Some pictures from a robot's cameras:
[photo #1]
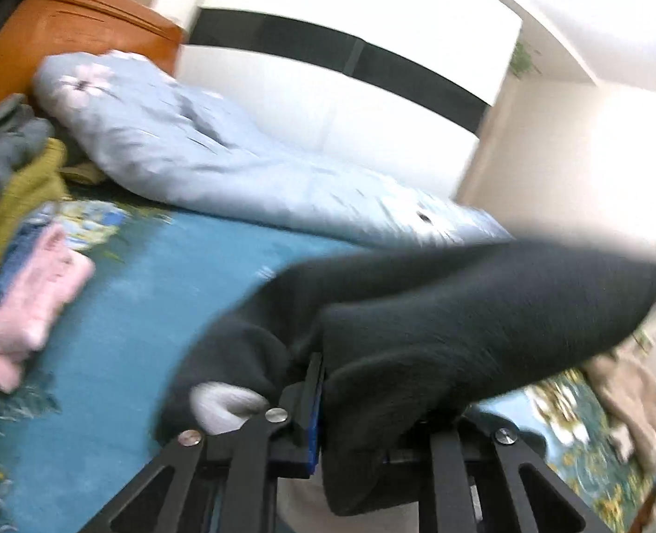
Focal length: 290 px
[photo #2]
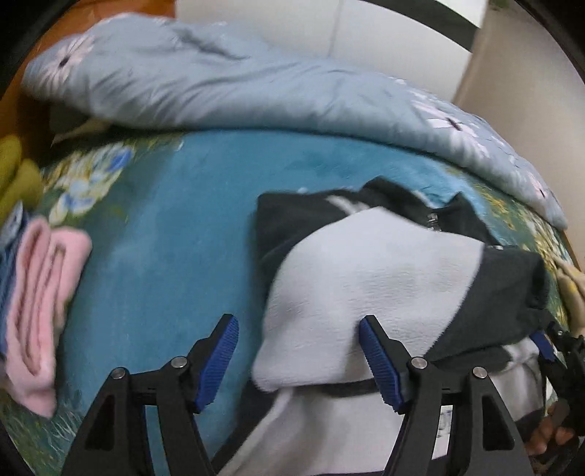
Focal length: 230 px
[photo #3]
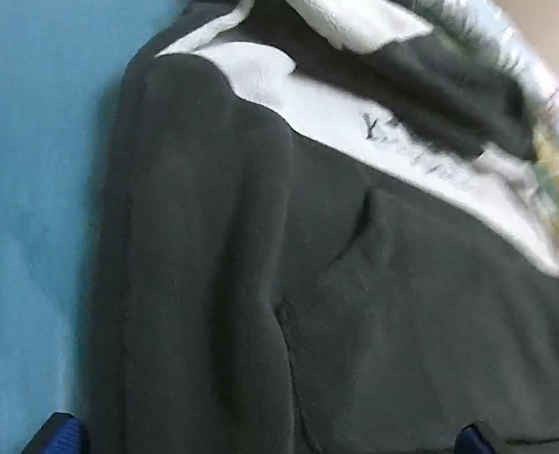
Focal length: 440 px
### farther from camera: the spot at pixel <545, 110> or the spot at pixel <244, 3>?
the spot at pixel <545, 110>

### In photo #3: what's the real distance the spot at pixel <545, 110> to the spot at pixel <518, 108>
67.0cm

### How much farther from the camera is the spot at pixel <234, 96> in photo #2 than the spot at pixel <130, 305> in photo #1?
6.9cm

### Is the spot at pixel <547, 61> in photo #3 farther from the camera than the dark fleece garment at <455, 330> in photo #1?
yes

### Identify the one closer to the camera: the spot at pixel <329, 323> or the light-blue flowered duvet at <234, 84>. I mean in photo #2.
the spot at pixel <329, 323>

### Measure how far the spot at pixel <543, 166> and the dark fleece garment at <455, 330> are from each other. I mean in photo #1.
324.6cm

